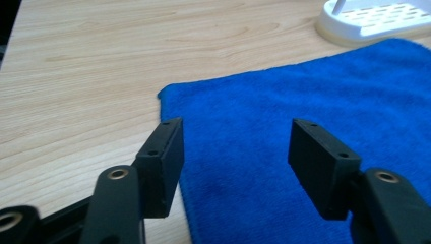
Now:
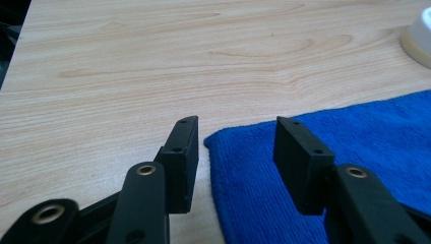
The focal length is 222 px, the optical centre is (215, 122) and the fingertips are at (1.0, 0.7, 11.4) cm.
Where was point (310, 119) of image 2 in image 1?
[237, 78]
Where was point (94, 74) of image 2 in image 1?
[73, 58]
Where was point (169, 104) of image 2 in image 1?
[132, 74]
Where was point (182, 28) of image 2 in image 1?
[145, 24]
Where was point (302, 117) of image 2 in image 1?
[231, 77]
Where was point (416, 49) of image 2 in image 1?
[323, 30]
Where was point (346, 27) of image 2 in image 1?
[275, 18]
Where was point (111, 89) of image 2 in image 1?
[87, 67]
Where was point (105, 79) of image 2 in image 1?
[82, 61]
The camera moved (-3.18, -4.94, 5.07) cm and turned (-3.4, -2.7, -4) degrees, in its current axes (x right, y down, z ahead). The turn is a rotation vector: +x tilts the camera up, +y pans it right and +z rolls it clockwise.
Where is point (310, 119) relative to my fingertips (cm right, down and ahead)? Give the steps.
Match in image 1: (237, 78)
Lens distortion: small
With the camera's turn undone = (237, 78) rotated by (3.4, 2.7, 4) degrees = (252, 66)
Parallax in x = 252 - 310 = -58 px
Pixels from centre = 252 - 215 = 37 px
Depth = (focal length · move right - pixels from centre · move ahead) / parallax = (222 · (-3.18) - 37 · 5.07) / (-58) = (-705.96 - 187.59) / (-58) = -893.55 / (-58) = 15.4 cm
Right of the camera = (x - centre x) · depth / focal length = (310 - 215) · 15.4 / 222 = 6.6 cm
Down from the camera = (y - centre y) · depth / focal length = (119 - 122) · 15.4 / 222 = -0.2 cm
From the fingertips = (right, down, depth) - fingertips = (6.6, -0.2, 15.4) - (1.0, 0.7, 11.4) = (5.6, -0.9, 4.0) cm
Between the fingers? no
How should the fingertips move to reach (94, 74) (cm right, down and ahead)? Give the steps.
Match in image 1: (73, 58)
Lens distortion: small
With the camera's turn undone = (73, 58) rotated by (3.4, 2.7, 4) degrees = (90, 36)
Parallax in y = 36 - 74 = -38 px
Pixels from centre = 36 - 122 = -86 px
Depth = (focal length · move down - pixels from centre · move ahead) / parallax = (222 · (-4.94) - (-86) · 5.07) / (-38) = (-1096.68 - (-436.02)) / (-38) = -660.66 / (-38) = 17.4 cm
Right of the camera ≈ -9.6 cm
Down from the camera ≈ -3.8 cm
From the fingertips = (right, down, depth) - fingertips = (-9.6, -3.8, 17.4) - (1.0, 0.7, 11.4) = (-10.6, -4.5, 6.0) cm
Between the fingers? no
